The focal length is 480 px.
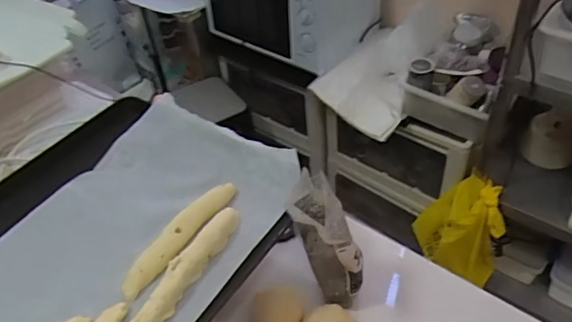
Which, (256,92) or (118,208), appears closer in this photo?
(118,208)

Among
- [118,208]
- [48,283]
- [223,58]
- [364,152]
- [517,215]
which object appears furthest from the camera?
[223,58]

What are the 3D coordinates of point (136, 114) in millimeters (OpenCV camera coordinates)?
(-245, -77, 793)

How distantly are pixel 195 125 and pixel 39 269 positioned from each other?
0.976 feet

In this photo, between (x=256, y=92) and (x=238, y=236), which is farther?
(x=256, y=92)

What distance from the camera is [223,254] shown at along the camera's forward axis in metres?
0.609

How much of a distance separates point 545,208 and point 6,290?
4.128 ft

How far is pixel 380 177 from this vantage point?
157.2 cm

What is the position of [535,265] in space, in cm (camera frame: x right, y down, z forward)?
(73.6, 30.8, 142.6)

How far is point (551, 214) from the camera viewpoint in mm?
1305

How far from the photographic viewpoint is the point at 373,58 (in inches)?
60.53

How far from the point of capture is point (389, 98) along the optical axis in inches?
51.15

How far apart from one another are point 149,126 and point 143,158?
60mm

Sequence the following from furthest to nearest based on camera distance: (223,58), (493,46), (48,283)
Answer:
(223,58) → (493,46) → (48,283)

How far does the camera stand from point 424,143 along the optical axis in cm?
134.4

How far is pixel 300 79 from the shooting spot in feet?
4.987

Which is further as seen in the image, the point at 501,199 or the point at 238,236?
the point at 501,199

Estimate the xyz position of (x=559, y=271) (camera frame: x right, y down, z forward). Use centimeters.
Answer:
(76.6, 31.0, 135.3)

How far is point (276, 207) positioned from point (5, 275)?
351mm

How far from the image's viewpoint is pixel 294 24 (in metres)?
1.453

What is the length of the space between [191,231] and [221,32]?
3.923 feet

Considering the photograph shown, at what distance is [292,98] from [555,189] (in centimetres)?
81.3

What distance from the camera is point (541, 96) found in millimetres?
1012
